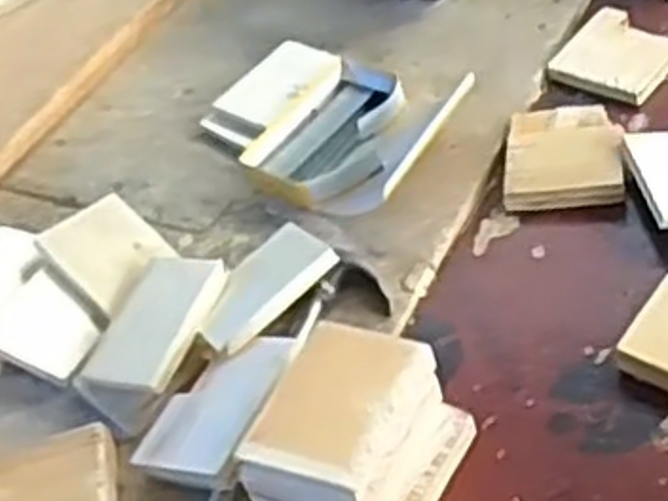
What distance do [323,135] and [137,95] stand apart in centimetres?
18.3

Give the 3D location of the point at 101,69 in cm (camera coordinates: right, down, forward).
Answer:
(-18.2, -14.8, 95.7)

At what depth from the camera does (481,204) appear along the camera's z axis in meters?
0.783

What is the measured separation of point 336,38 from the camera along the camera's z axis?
94.3cm

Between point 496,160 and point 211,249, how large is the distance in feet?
0.679

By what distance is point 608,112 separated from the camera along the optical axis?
0.823 metres

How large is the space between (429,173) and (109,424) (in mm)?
265

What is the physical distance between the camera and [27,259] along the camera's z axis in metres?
0.796

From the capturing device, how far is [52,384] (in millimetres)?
757

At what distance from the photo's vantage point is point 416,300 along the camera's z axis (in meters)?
0.742

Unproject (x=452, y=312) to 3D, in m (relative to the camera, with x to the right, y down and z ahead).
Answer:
(0.077, 0.040, 0.730)

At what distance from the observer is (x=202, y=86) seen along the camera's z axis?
3.107 feet

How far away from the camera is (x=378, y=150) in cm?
81.6

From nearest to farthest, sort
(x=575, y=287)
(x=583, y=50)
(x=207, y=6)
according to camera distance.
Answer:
(x=575, y=287) → (x=583, y=50) → (x=207, y=6)

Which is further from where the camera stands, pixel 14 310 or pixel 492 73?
pixel 492 73

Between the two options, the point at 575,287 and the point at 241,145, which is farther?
the point at 241,145

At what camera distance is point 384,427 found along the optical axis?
23.07 inches

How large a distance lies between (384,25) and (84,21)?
9.70 inches

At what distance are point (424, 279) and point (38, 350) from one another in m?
0.240

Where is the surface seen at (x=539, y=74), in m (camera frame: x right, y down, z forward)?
(0.157, -0.135, 0.850)

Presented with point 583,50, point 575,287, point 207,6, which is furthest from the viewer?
point 207,6

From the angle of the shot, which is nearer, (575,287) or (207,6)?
(575,287)

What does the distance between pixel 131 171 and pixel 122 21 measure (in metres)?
0.169
